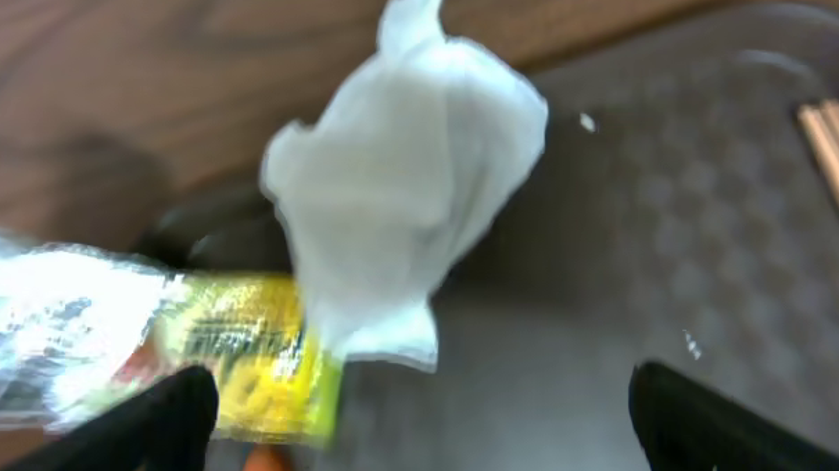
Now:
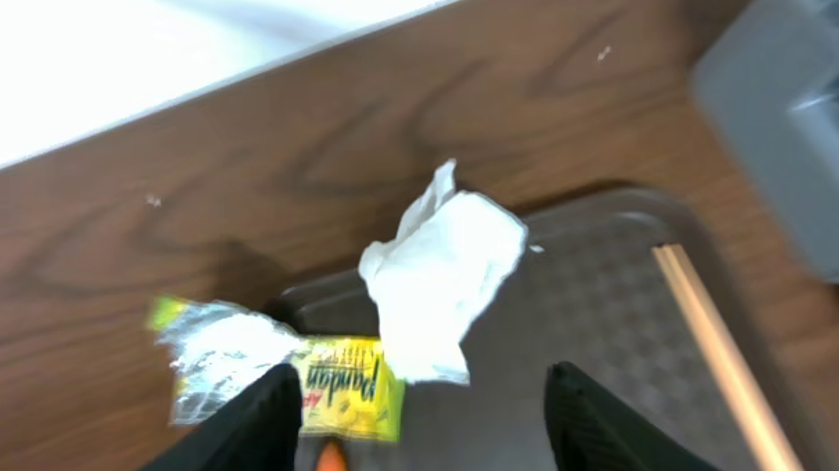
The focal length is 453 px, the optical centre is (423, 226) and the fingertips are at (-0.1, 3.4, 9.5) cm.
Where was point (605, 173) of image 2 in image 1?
out of view
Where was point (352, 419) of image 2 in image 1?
[264, 404]
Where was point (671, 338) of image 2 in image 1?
[820, 263]
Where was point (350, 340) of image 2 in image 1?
[261, 282]
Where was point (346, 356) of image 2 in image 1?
[255, 310]
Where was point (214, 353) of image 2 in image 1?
[23, 312]
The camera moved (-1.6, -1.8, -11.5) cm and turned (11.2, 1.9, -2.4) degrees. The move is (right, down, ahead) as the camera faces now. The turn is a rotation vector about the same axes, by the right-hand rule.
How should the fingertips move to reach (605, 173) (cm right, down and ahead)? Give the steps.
Same point in image 1: out of view, so can't triangulate
Depth ≈ 30.9 cm
Right of the camera = (x − centre x) × depth / focal length = (605 − 423) × 30.9 / 453 = 12.4 cm
Down from the camera = (y − centre y) × depth / focal length = (173 − 226) × 30.9 / 453 = -3.6 cm
Offset = (right, down, depth) − fingertips = (12.4, -3.6, 30.9) − (-0.1, 3.4, 9.5) = (12.5, -7.0, 21.4) cm
Would the fingertips close on that exact spot? no
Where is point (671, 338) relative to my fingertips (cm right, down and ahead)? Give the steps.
Same point in image 1: (820, 263)
Lens distortion: small
Corrected for the turn = (820, 263) rotated by (-11.2, -1.9, 2.4) degrees = (805, 369)
Disparity in x = 805 − 671 = 134 px
Pixels from centre = 805 − 423 = 382 px
Depth = (focal length × move right − pixels from centre × move ahead) / disparity = (453 × (-1.6) − 382 × (-11.5)) / 134 = (-724.8 − (-4393)) / 134 = 3668.2 / 134 = 27.4 cm
Right of the camera ≈ 15.2 cm
Down from the camera ≈ 6.9 cm
Offset = (right, down, depth) − fingertips = (15.2, 6.9, 27.4) − (-0.1, 3.4, 9.5) = (15.3, 3.5, 17.9) cm
Would the fingertips close on that exact spot? no
